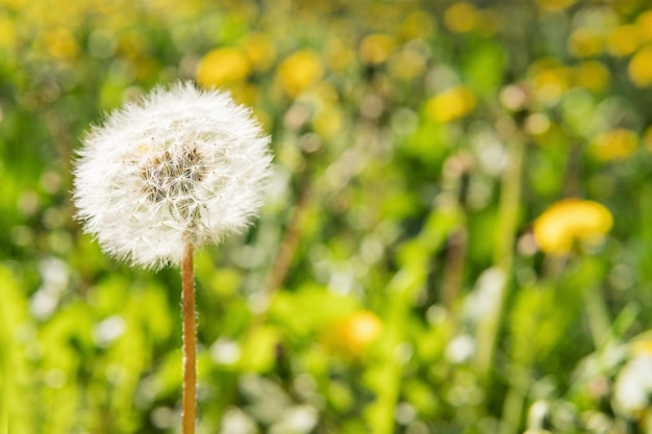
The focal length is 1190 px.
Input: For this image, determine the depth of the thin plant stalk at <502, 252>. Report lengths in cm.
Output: 54 centimetres
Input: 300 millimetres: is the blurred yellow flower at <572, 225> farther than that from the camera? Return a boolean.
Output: true
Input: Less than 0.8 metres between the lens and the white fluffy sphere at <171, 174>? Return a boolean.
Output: true
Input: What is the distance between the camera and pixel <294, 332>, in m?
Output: 0.51 metres
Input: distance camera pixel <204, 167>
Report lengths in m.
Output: 0.33 metres
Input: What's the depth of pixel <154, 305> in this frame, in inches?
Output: 20 inches
